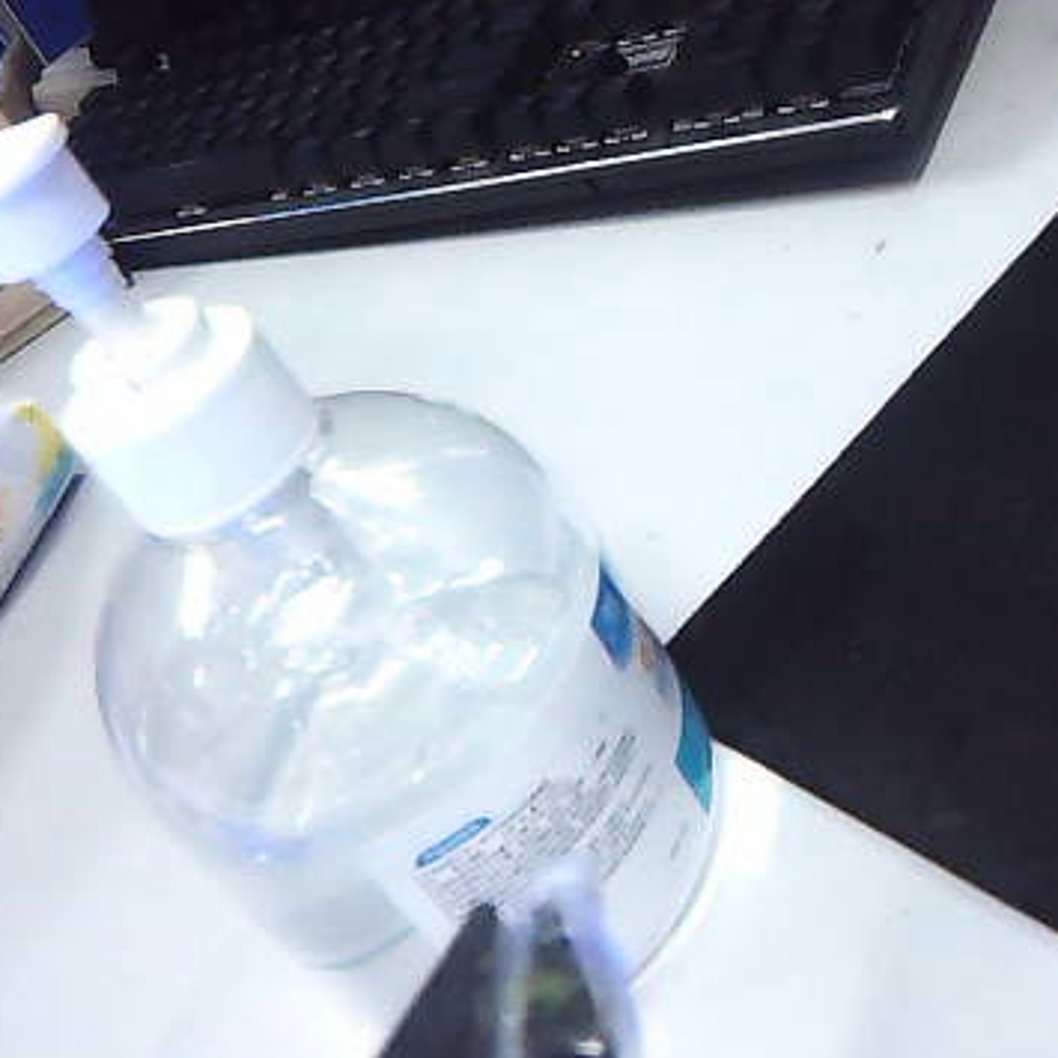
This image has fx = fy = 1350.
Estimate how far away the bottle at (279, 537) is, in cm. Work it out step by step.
Physical size ≈ 13.2 cm
Edges: (7, 131), (519, 893)
Apparent size = √((519 - 7)² + (893 - 131)²) = 918 px
Distance from the camera = focal length · physical size / apparent size = 1350 · 13.2 / 918 = 19.4 cm
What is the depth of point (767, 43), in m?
0.399
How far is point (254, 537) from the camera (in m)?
0.195
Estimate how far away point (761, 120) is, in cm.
39.4
